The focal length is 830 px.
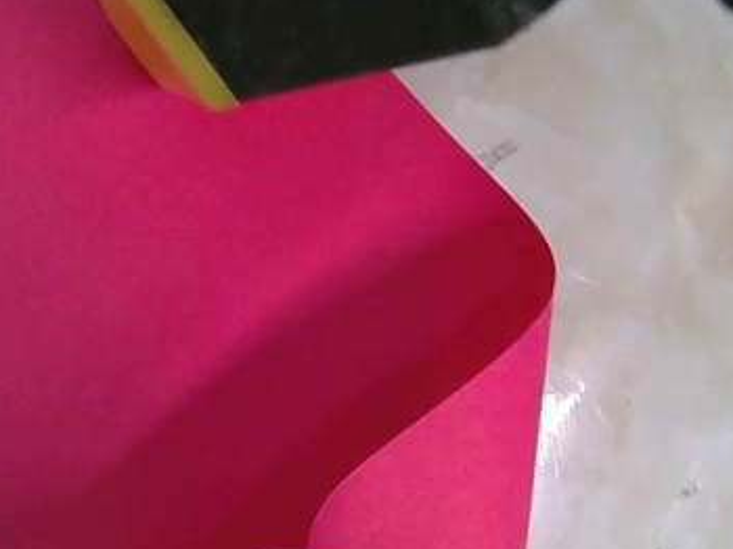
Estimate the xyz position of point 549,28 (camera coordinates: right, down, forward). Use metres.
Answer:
(0.033, -0.045, 0.154)

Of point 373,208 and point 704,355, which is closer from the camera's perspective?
point 373,208

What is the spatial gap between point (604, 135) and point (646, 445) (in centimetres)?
5.7

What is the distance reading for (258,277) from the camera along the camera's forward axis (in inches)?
5.08

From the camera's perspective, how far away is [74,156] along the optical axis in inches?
4.77

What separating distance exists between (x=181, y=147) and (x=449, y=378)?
0.188 feet

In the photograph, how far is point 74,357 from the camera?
118 millimetres

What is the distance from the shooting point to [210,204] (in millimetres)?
128

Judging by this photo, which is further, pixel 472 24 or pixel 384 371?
pixel 384 371

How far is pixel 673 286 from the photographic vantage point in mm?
157

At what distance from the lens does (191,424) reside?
0.123 m

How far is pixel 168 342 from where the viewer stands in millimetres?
123

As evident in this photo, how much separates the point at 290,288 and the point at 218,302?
0.012 meters

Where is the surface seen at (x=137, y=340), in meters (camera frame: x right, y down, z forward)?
(-0.034, 0.010, 0.121)

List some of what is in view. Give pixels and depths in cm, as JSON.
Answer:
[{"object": "paper", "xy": [65, 275], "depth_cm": 11.9}]

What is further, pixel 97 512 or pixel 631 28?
pixel 631 28

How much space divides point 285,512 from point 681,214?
0.092m

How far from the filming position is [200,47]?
8.3cm
